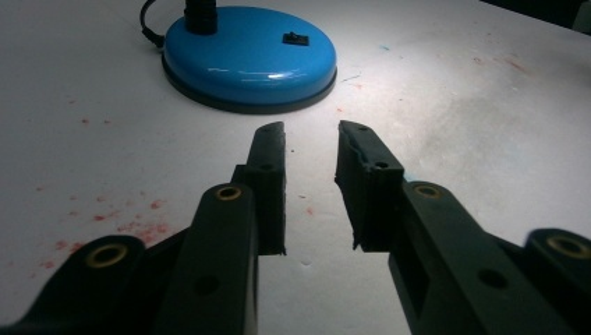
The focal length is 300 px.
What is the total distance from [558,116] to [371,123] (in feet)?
0.60

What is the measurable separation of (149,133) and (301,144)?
9.5 centimetres

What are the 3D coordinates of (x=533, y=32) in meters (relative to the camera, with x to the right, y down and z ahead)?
(0.334, -0.190, 0.422)

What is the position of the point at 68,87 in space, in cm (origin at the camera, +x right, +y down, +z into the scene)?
(-15.6, -5.5, 20.6)

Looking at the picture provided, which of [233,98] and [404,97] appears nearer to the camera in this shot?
[233,98]

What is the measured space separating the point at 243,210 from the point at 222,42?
0.20 metres

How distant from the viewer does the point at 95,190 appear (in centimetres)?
15.3

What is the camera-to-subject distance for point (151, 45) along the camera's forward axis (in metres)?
0.26

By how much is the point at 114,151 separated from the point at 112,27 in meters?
0.17

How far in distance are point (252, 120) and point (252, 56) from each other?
0.166 ft

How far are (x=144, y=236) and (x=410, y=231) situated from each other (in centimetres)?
12.0

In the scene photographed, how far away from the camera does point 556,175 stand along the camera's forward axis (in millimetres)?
210

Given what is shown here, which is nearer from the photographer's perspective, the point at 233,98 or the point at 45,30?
the point at 233,98

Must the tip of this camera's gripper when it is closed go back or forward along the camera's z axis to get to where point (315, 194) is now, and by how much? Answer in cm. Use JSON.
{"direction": "forward", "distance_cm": 6.2}

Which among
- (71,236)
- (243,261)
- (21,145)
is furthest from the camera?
(21,145)

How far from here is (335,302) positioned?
0.426 ft

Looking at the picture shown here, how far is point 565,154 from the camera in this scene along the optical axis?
8.97 inches

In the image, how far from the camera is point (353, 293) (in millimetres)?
133

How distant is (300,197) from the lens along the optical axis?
0.17 metres

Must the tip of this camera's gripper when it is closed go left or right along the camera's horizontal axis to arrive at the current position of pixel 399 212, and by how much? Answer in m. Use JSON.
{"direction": "right", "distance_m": 0.023}

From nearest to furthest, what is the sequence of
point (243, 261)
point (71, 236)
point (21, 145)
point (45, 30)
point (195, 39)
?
point (243, 261), point (71, 236), point (21, 145), point (195, 39), point (45, 30)

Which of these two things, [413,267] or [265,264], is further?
[265,264]

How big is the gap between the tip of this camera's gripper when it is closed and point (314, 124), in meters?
0.11

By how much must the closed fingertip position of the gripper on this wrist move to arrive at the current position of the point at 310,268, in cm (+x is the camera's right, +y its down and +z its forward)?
(0.2, 5.1, 3.1)

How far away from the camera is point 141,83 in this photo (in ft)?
0.72

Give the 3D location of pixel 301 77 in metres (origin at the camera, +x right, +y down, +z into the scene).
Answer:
(0.004, -0.064, 0.216)

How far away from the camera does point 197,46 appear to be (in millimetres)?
219
